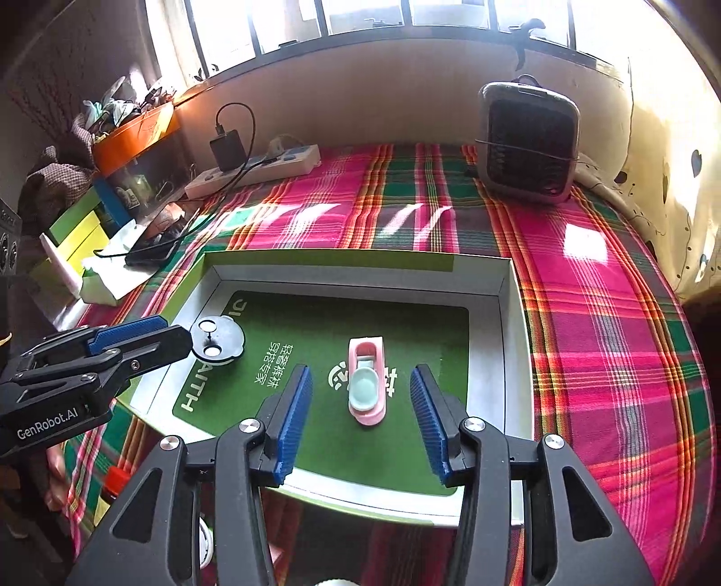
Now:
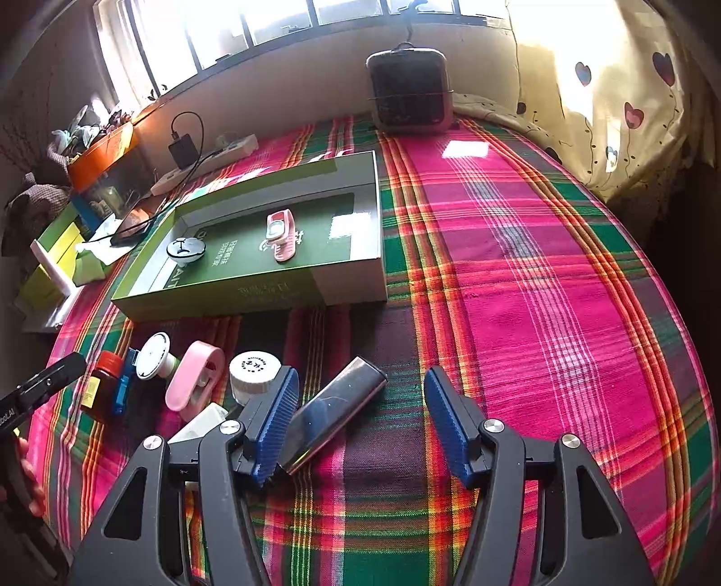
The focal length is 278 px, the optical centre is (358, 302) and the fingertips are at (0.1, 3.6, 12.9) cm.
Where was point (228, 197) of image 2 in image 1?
[285, 263]
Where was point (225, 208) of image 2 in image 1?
[279, 273]
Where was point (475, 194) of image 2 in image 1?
[603, 342]
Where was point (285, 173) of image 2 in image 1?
[375, 249]
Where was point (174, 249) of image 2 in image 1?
[199, 341]
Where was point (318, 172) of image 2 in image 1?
[425, 266]
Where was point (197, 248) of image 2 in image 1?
[233, 346]
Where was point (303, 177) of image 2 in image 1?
[402, 267]
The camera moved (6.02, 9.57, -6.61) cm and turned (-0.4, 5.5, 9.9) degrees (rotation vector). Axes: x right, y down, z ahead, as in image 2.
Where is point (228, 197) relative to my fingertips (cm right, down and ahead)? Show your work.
Match in image 1: (285, 263)
Lens distortion: too large to triangulate
Depth: about 26.4 cm
Right of the camera: about -14.2 cm
Down from the camera: about -11.4 cm
From the fingertips = (right, down, depth) - fingertips = (-14.2, -11.4, 26.4) - (0.1, 3.6, 12.9) = (-14.3, -15.0, 13.5) cm
Between the fingers? no
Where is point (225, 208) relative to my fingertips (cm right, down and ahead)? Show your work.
Match in image 1: (279, 273)
Lens distortion: too large to triangulate
Depth: about 27.2 cm
Right of the camera: about -14.8 cm
Down from the camera: about -10.5 cm
From the fingertips = (right, down, depth) - fingertips = (-14.8, -10.5, 27.2) - (0.1, 3.6, 12.9) = (-14.9, -14.1, 14.3) cm
Between the fingers? no
